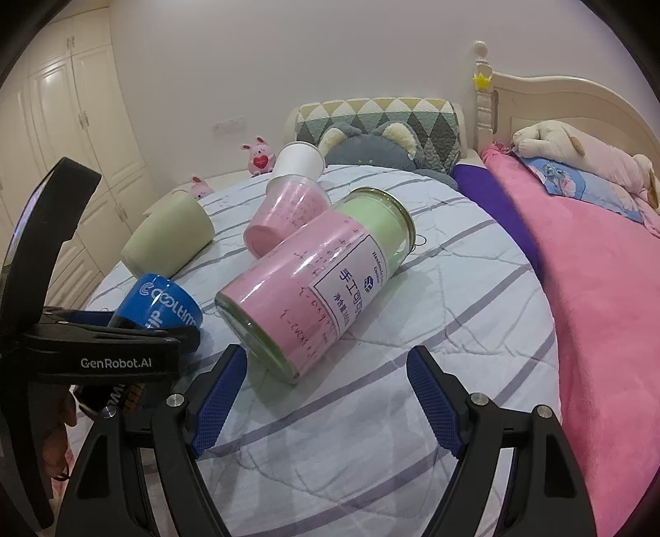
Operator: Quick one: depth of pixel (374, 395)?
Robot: 12.7 cm.
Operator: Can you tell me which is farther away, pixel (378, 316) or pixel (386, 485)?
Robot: Pixel (378, 316).
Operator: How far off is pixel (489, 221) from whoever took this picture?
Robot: 23.1 cm.
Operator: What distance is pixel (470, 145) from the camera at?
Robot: 86.8 cm.
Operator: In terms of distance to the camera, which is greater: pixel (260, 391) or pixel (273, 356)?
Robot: Pixel (260, 391).
